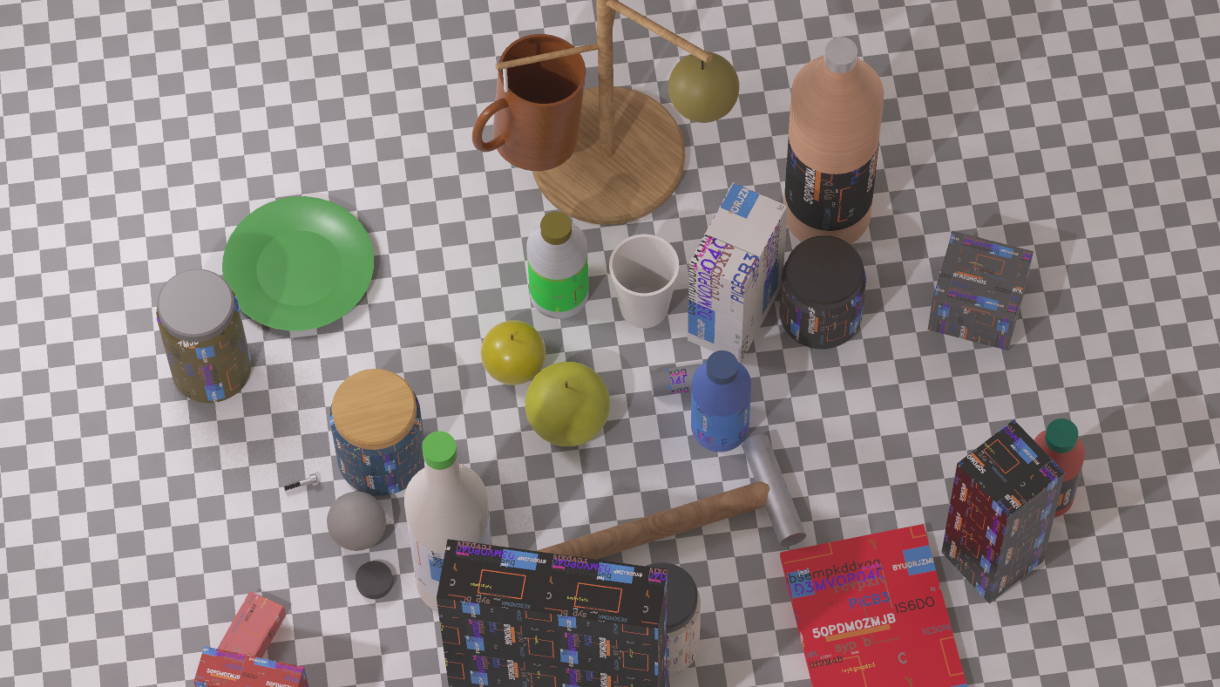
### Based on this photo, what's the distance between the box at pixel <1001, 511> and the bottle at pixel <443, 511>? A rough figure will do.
roughly 0.5 m

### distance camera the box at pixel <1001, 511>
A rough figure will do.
roughly 3.3 m

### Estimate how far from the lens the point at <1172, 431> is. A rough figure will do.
roughly 3.6 m

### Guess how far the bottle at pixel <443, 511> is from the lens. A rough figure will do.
roughly 3.3 m

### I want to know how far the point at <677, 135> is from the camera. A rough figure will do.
roughly 3.7 m

